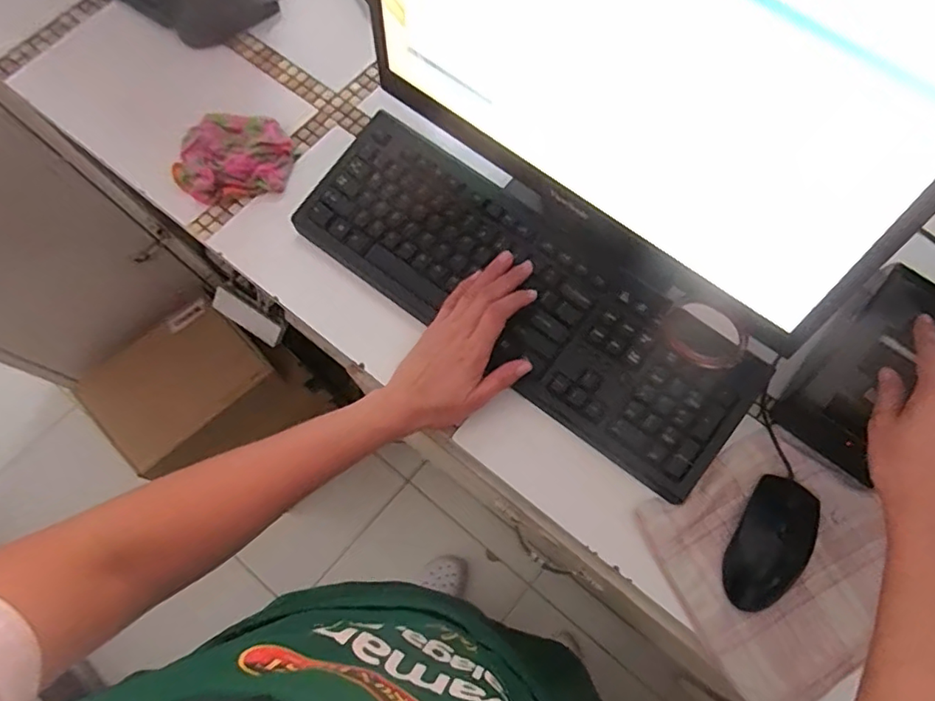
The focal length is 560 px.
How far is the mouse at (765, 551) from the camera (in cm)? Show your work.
Endpoints: (798, 482), (741, 611)
Physical size ≈ 11.4 cm
Size in pixels = √((798 − 741)² + (611 − 482)²) = 141 px
Depth = focal length × physical size / size in pixels = 560 × 11.4 / 141 = 45.3 cm
